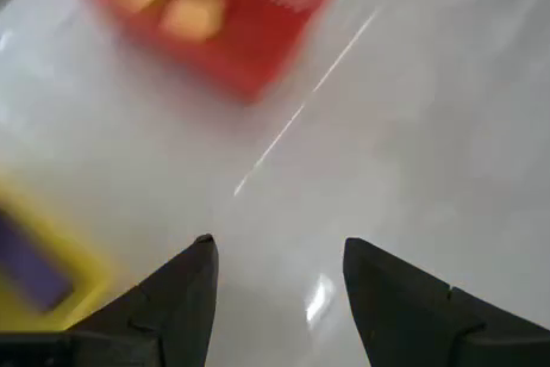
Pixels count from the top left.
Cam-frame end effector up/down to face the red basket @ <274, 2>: up
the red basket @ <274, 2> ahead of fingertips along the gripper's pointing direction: 22.7cm
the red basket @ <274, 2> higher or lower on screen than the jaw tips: higher
